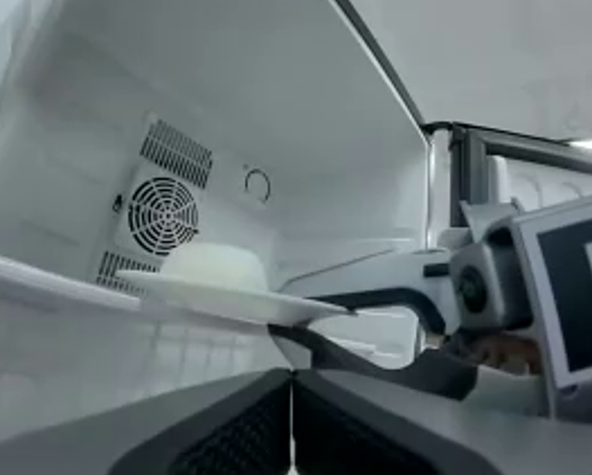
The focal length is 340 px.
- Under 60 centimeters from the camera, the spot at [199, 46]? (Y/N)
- Y
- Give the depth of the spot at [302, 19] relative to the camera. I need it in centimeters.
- 23.1 centimeters
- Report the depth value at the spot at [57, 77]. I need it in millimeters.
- 243 millimeters
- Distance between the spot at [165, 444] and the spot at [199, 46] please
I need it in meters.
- 0.299 meters
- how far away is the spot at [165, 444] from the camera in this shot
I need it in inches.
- 2.6 inches
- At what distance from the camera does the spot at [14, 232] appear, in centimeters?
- 22.4 centimeters
